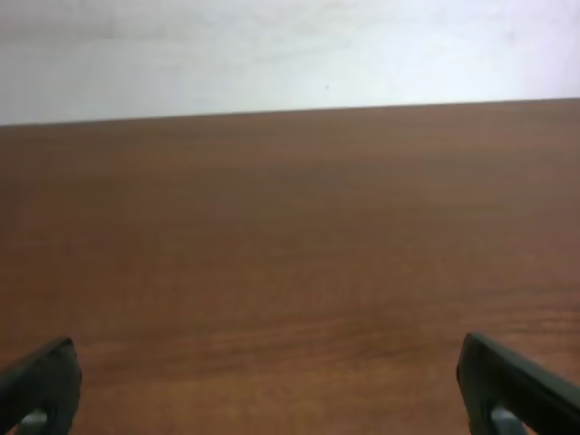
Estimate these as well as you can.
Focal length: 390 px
Q: Pixel (189, 373) closer than pixel (532, 143)?
A: Yes.
Q: Check which of pixel (102, 370) and pixel (249, 166) is farther from the camera.
A: My answer is pixel (249, 166).
Q: Which is at less depth: pixel (335, 279) or pixel (328, 133)?
A: Pixel (335, 279) sits closer.
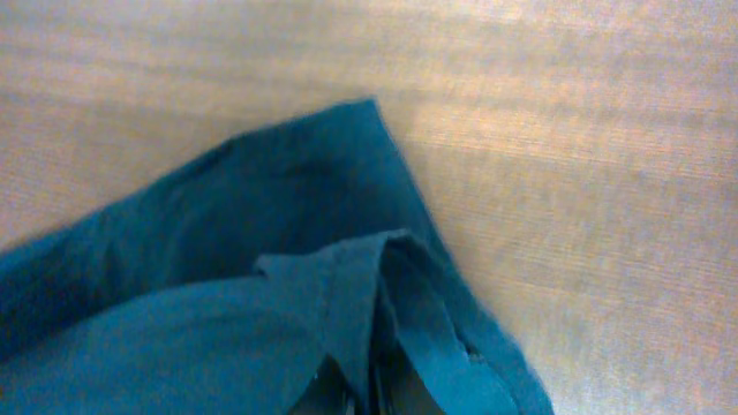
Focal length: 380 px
Q: Pixel (656, 214) closer than pixel (102, 173)?
A: Yes.
Q: Check which of pixel (85, 286) and pixel (677, 234) is farther from the camera.
A: My answer is pixel (85, 286).
Q: Which is at less depth: pixel (185, 242) or pixel (529, 295)?
A: Pixel (529, 295) sits closer.
